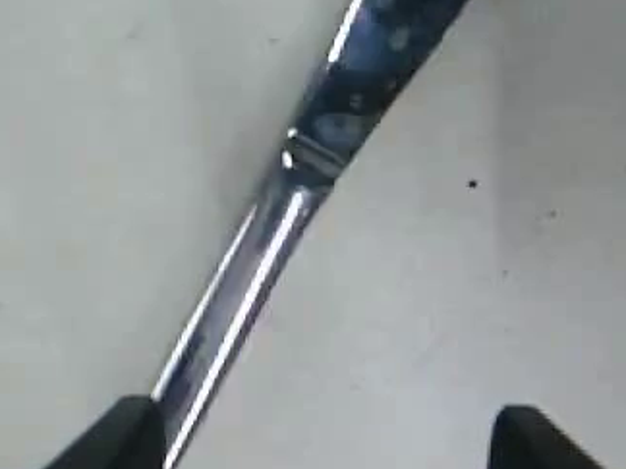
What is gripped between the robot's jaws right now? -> Nothing, the jaws are apart
For the log: distance between the spot at pixel <49, 2> and the knife seen at <342, 126>? Report lengths in meters. -> 0.052 m
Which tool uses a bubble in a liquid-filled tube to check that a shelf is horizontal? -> A spirit level
How far is the spot at pixel <33, 116> from me, looking through this camera? Report lengths in meters. -> 0.164 m
What's the depth to the spot at pixel <49, 2>? Report lengths in meters. -> 0.156 m
Estimate how far from the lens the knife seen at <342, 126> is. Report lengths in meters. -> 0.156 m
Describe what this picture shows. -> A shiny metal utensil that looks like a table knife lies diagonally on a pale grey surface, with two dark gripper fingertips at the bottom edge.
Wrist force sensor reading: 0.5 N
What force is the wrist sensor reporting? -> The wrist sensor reports a force of 0.5 N.
